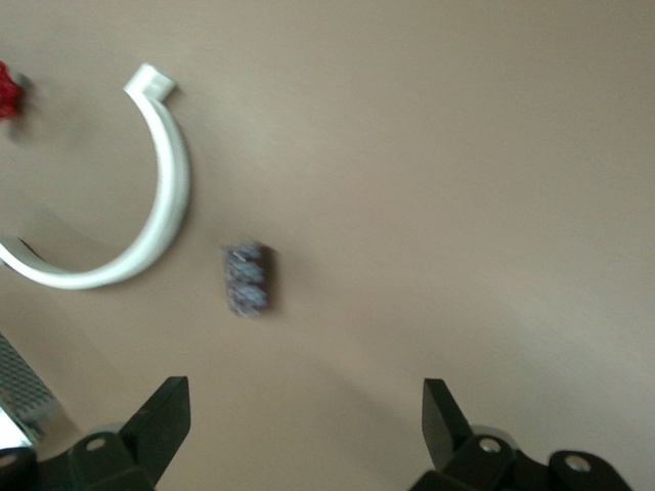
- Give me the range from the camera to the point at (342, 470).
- 11.5 in.
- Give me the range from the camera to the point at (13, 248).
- 11.7 in.
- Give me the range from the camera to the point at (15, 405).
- 11.3 in.
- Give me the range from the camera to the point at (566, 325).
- 10.8 in.
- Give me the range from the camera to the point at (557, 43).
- 10.5 in.
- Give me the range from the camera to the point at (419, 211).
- 11.0 in.
